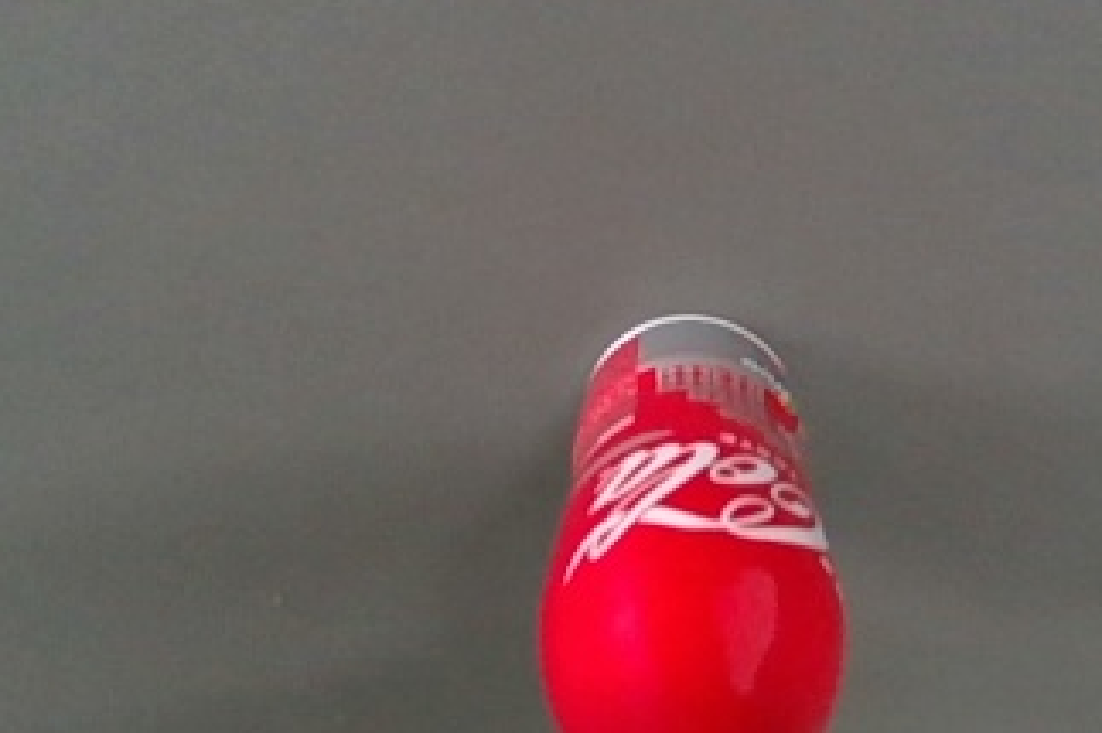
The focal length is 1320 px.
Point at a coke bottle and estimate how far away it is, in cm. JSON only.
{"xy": [690, 601], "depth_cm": 18.9}
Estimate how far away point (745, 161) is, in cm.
29.9
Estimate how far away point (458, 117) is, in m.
0.29
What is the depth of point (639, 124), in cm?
29.6
